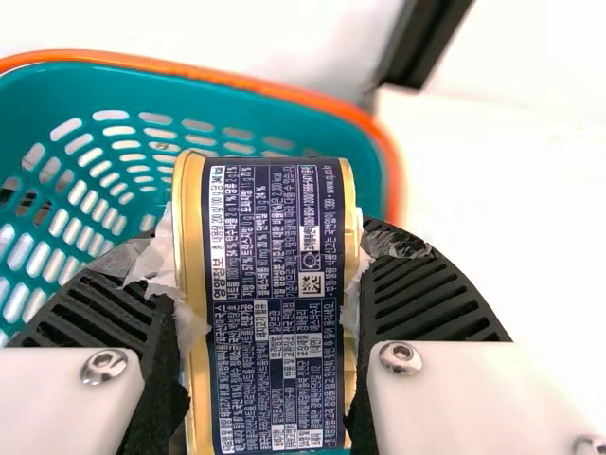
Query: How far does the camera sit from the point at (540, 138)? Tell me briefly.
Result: From where the picture was taken, the point at (540, 138) is about 32.9 centimetres away.
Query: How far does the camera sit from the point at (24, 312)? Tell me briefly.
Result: From where the picture was taken, the point at (24, 312) is about 27.2 centimetres away.
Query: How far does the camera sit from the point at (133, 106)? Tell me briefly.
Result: From where the picture was taken, the point at (133, 106) is about 28.9 centimetres away.
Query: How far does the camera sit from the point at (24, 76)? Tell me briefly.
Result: From where the picture was taken, the point at (24, 76) is about 23.9 centimetres away.
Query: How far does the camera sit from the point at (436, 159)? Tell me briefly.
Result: From where the picture was taken, the point at (436, 159) is about 30.9 centimetres away.
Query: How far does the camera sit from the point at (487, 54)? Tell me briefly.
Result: From where the picture was taken, the point at (487, 54) is about 32.8 centimetres away.
